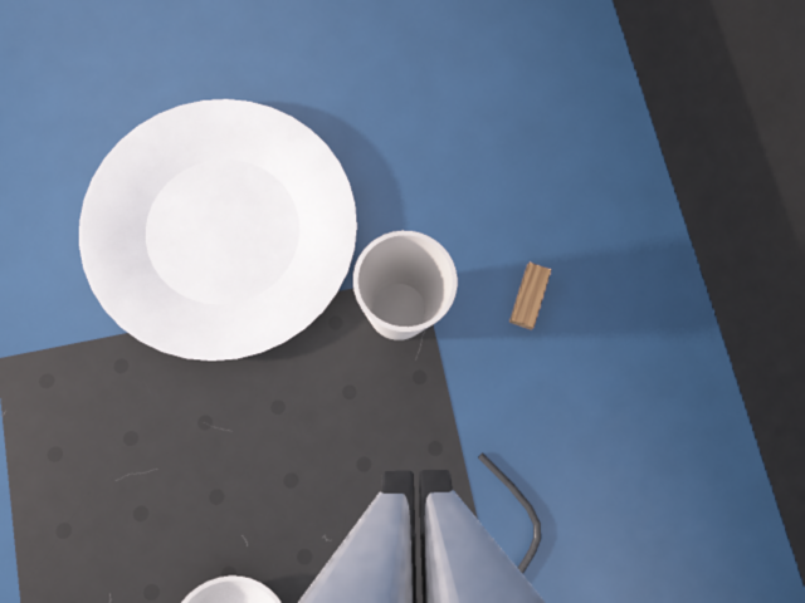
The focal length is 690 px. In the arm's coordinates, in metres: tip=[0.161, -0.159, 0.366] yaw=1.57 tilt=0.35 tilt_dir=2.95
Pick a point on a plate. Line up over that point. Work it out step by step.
Plate: pixel (218, 230)
Where the gripper would land: (381, 467)
Gap right in the image: about -0.123 m
Gap up in the image: about 0.182 m
Image right, in the arm's axes = (cos(yaw), sin(yaw)) = (cos(1.57), sin(1.57)) = (0.001, 1.000)
Image up, in the arm's axes = (-sin(yaw), cos(yaw)) = (-1.000, 0.001)
Move = gap right * image right + gap up * image up = -0.123 * (0.001, 1.000) + 0.182 * (-1.000, 0.001) = (-0.182, -0.123) m
New position = tip + move = (0.161, -0.159) + (-0.182, -0.123) = (-0.021, -0.282) m
Distance to move = sqrt((-0.182)^2 + (-0.123)^2) = 0.220 m
Already lined up (within 0.02 m)? 0.220 >= 0.02, so no
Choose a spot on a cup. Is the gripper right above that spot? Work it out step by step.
Cup: pixel (404, 283)
Where the gripper would land: (381, 467)
Gap right in the image: about 0.020 m
Gap up in the image: about 0.137 m
Image right, in the arm's axes = (cos(yaw), sin(yaw)) = (cos(1.57), sin(1.57)) = (0.001, 1.000)
Image up, in the arm's axes = (-sin(yaw), cos(yaw)) = (-1.000, 0.001)
Move = gap right * image right + gap up * image up = 0.020 * (0.001, 1.000) + 0.137 * (-1.000, 0.001) = (-0.137, 0.020) m
New position = tip + move = (0.161, -0.159) + (-0.137, 0.020) = (0.024, -0.139) m
Distance to move = sqrt((-0.137)^2 + 0.020^2) = 0.138 m
Lined up (within 0.02 m)? 0.138 >= 0.02, so no
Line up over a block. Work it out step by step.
Block: pixel (530, 295)
Where the gripper would land: (381, 467)
Gap right in the image: about 0.116 m
Gap up in the image: about 0.125 m
Image right, in the arm's axes = (cos(yaw), sin(yaw)) = (cos(1.57), sin(1.57)) = (0.001, 1.000)
Image up, in the arm's axes = (-sin(yaw), cos(yaw)) = (-1.000, 0.001)
Move = gap right * image right + gap up * image up = 0.116 * (0.001, 1.000) + 0.125 * (-1.000, 0.001) = (-0.125, 0.116) m
New position = tip + move = (0.161, -0.159) + (-0.125, 0.116) = (0.036, -0.043) m
Distance to move = sqrt((-0.125)^2 + 0.116^2) = 0.171 m
Already lined up (within 0.02 m)? 0.171 >= 0.02, so no
